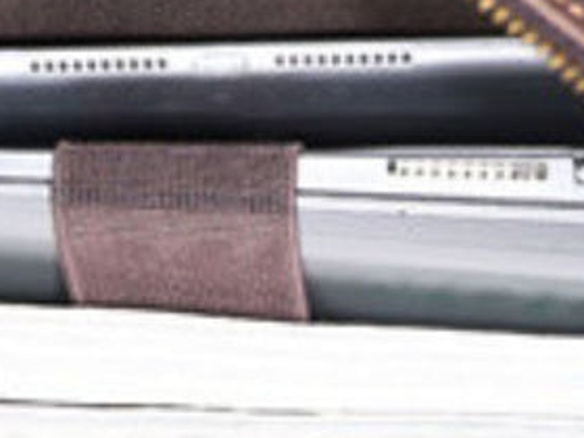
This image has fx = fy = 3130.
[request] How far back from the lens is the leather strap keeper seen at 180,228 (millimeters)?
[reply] 506
